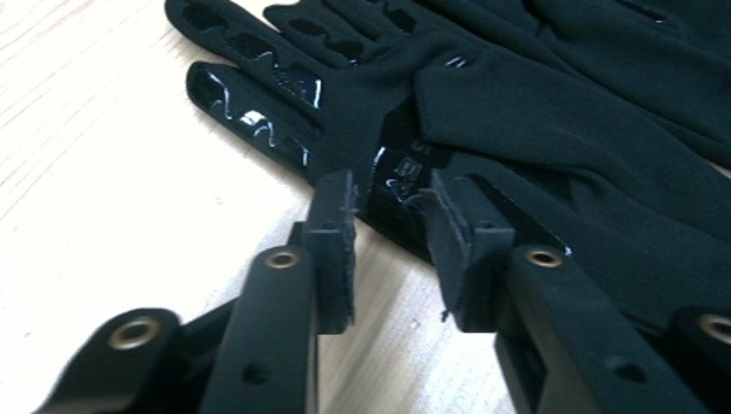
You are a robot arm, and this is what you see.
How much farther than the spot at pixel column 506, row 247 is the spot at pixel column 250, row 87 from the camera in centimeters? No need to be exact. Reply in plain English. I'd say 6 cm.
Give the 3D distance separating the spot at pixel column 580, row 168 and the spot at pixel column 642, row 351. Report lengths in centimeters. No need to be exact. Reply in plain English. It comes to 8 cm.
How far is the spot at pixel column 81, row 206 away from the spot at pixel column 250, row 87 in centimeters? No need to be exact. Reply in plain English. roughly 7 cm
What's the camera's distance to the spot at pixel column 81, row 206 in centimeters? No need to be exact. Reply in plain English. Around 12 cm.
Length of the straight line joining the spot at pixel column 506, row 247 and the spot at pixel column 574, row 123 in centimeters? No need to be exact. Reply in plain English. 9 cm
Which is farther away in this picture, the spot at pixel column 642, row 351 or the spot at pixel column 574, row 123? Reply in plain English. The spot at pixel column 574, row 123 is further away.
